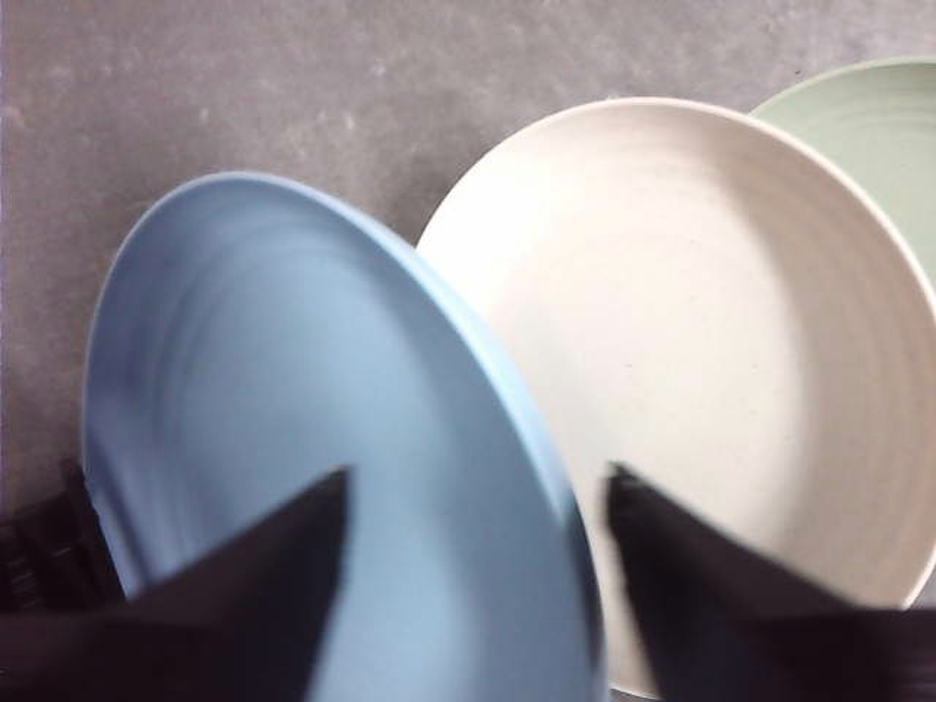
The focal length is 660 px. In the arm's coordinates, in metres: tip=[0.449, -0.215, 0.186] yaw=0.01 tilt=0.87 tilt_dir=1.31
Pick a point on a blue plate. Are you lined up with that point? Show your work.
Blue plate: pixel (278, 342)
Spot straight below the gripper: (452, 508)
Gap right in the image: about -0.043 m
Gap up in the image: about 0.049 m
Image right, in the arm's axes = (cos(yaw), sin(yaw)) = (cos(0.01), sin(0.01)) = (1.000, 0.010)
Image up, in the arm's axes = (-sin(yaw), cos(yaw)) = (-0.010, 1.000)
Move = gap right * image right + gap up * image up = -0.043 * (1.000, 0.010) + 0.049 * (-0.010, 1.000) = (-0.043, 0.049) m
Goal = tip + move = (0.449, -0.215) + (-0.043, 0.049) = (0.406, -0.166) m
Length of the move = sqrt((-0.043)^2 + 0.049^2) = 0.065 m
Lined up (within 0.02 m)? 0.065 >= 0.02, so no
